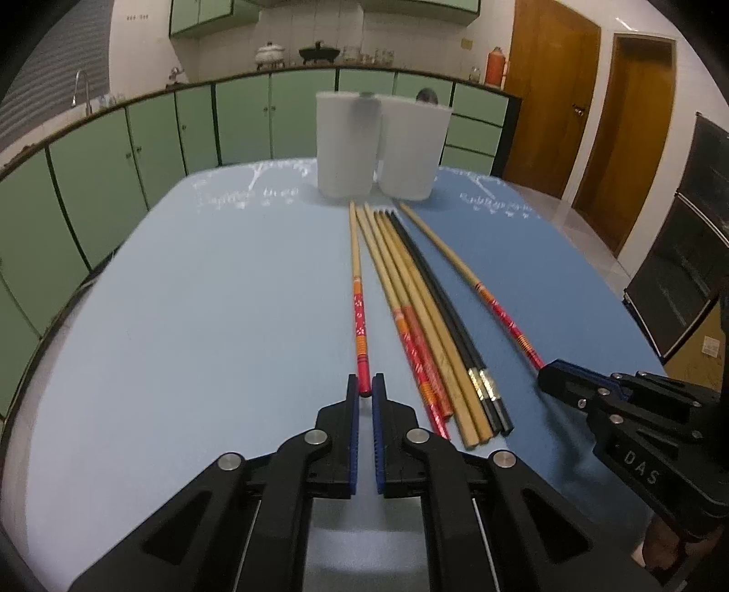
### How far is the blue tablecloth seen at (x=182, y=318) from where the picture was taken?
The estimated depth of the blue tablecloth seen at (x=182, y=318) from the camera is 16.7 cm.

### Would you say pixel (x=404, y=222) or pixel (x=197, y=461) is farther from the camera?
Depth comparison of pixel (x=404, y=222) and pixel (x=197, y=461): the farther is pixel (x=404, y=222).

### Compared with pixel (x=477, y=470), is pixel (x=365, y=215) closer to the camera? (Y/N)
N

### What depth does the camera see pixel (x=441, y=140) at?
Looking through the camera, pixel (x=441, y=140) is about 27.0 cm away.

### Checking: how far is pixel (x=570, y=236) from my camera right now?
From the lens, pixel (x=570, y=236) is about 152.8 cm away.

